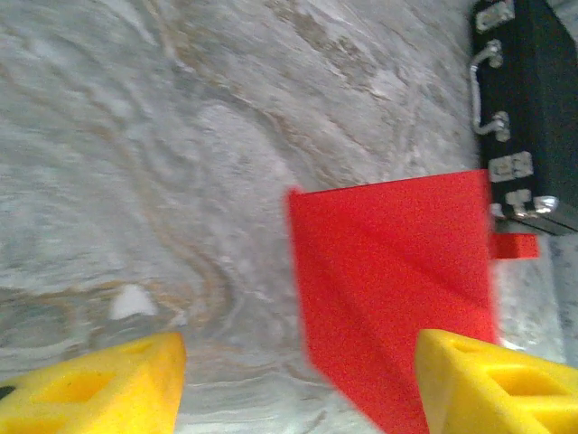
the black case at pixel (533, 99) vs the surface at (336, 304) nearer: surface at (336, 304)
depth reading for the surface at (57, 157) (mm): 172
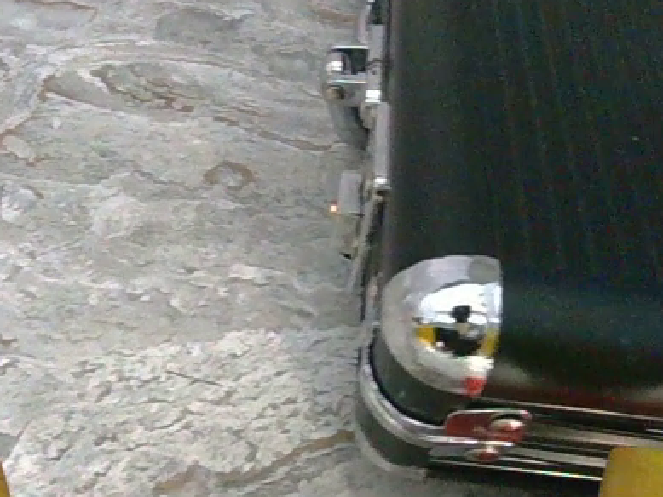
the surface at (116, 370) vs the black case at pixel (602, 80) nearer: black case at pixel (602, 80)
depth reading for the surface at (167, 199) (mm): 195
